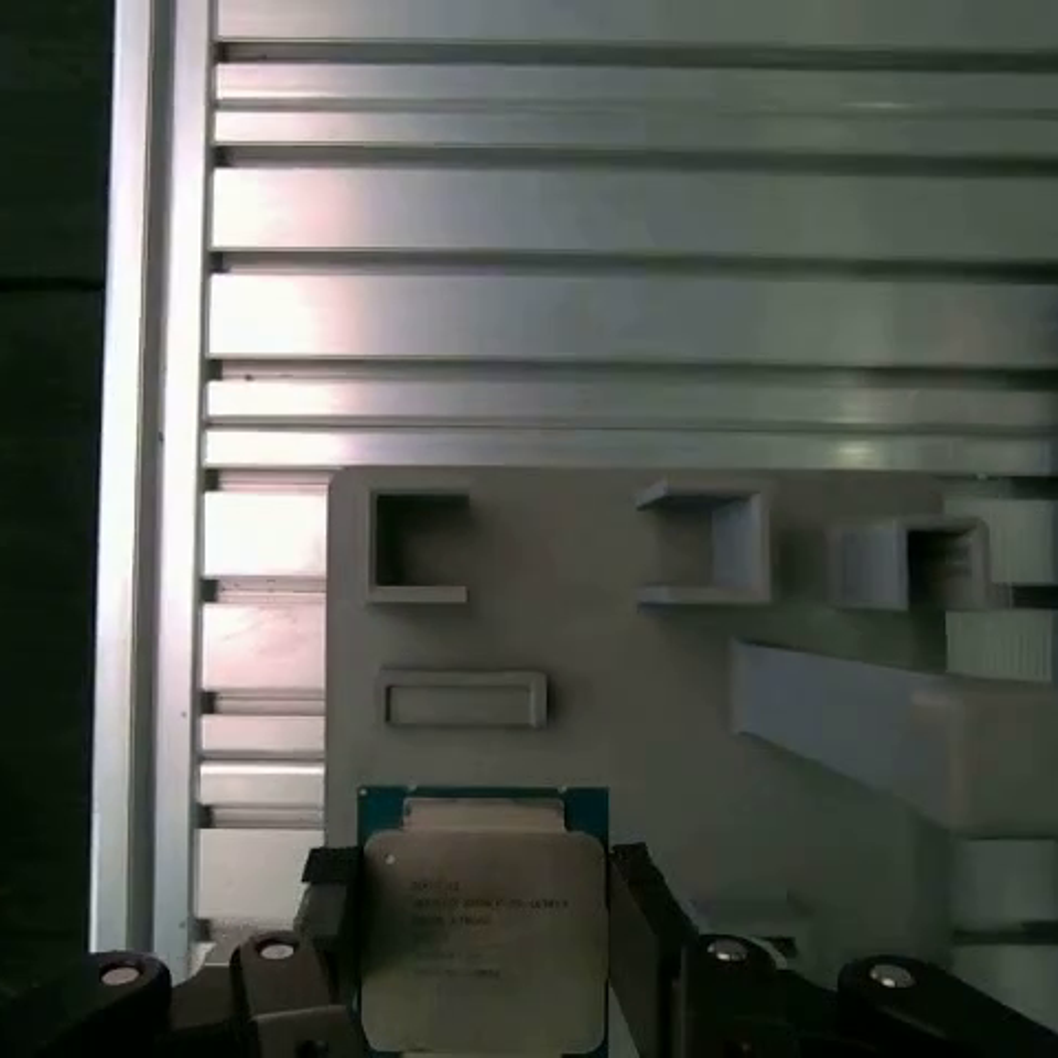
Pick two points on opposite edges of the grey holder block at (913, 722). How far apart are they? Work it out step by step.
Physical span ≈ 2.7 cm
Opposite edges: (903, 799), (921, 673)
Apparent span = sqrt((921 - 903)^2 + (799 - 673)^2) = 127 px
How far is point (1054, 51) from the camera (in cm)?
32.2
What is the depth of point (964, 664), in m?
0.311
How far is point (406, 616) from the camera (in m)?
0.305
